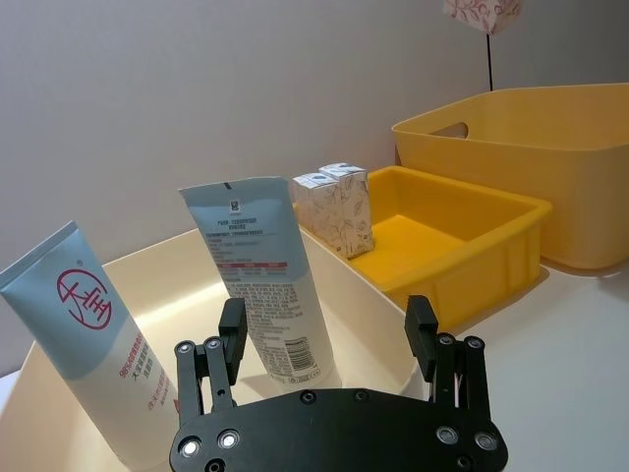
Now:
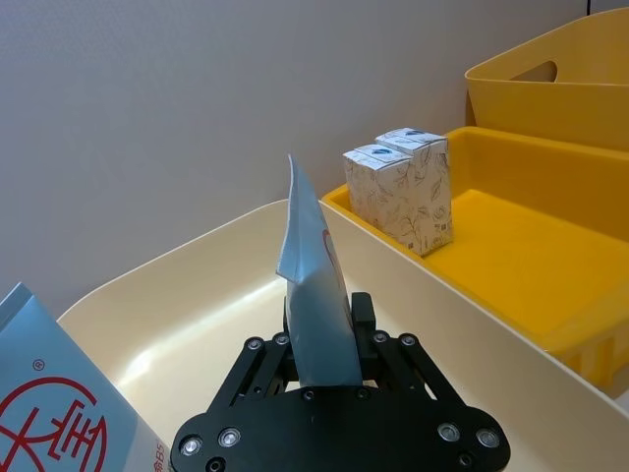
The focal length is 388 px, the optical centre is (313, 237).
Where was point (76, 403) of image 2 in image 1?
[96, 289]
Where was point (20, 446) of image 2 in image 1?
[70, 295]
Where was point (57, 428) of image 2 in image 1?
[87, 296]
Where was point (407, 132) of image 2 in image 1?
[341, 165]
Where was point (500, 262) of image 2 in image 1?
[403, 263]
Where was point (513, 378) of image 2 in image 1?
[369, 314]
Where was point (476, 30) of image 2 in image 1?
[401, 96]
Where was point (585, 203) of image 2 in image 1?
[463, 222]
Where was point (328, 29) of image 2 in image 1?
[287, 88]
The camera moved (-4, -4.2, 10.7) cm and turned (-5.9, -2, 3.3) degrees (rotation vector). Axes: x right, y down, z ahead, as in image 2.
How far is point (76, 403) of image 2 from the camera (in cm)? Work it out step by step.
Same point in image 1: (96, 289)
Lens distortion: small
Corrected for the turn = (96, 289) rotated by (5.9, 2, -3.3) degrees = (118, 260)
Disparity in y = 260 - 403 = -143 px
Pixels from centre = 260 - 237 = 23 px
Depth = (focal length * move down - pixels from centre * move ahead) / disparity = (388 * (-4.2) - 23 * 10.7) / (-143) = (-1629.6 - 246.1) / (-143) = -1875.7 / (-143) = 13.1 cm
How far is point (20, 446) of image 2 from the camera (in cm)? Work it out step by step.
Same point in image 1: (70, 295)
Lens distortion: small
Corrected for the turn = (70, 295) rotated by (5.9, 2, -3.3) degrees = (94, 267)
Disparity in y = 267 - 446 = -179 px
Pixels from centre = 267 - 237 = 30 px
Depth = (focal length * move down - pixels from centre * move ahead) / disparity = (388 * (-4.2) - 30 * 10.7) / (-179) = (-1629.6 - 321) / (-179) = -1950.6 / (-179) = 10.9 cm
